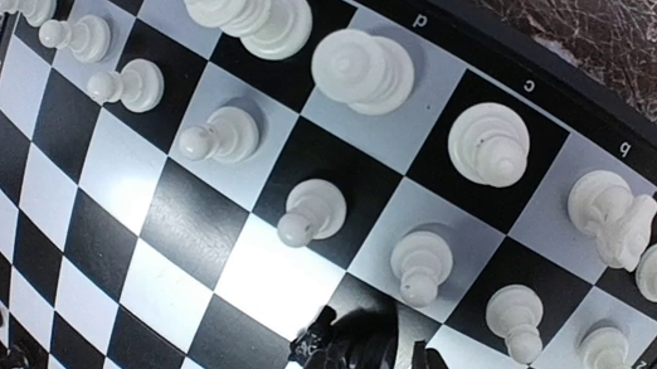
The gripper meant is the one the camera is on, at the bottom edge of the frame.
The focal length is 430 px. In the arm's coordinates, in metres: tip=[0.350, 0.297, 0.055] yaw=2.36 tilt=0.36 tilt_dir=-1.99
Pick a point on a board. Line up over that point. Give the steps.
Board: pixel (142, 276)
Where the gripper would land: (386, 320)
Gap right in the image ≈ -0.082 m
Gap up in the image ≈ 0.005 m
Image right, in the arm's axes = (cos(yaw), sin(yaw)) = (cos(2.36), sin(2.36)) = (-0.710, 0.704)
Image up, in the arm's axes = (-sin(yaw), cos(yaw)) = (-0.704, -0.710)
Move = gap right × image right + gap up × image up = -0.082 × (-0.710, 0.704) + 0.005 × (-0.704, -0.710) = (0.055, -0.061) m
Goal = tip + move = (0.350, 0.297) + (0.055, -0.061) = (0.405, 0.236) m
Distance to move = √(0.055² + (-0.061)²) = 0.082 m
Lined up already (within 0.02 m)? 0.082 ≥ 0.02, so no
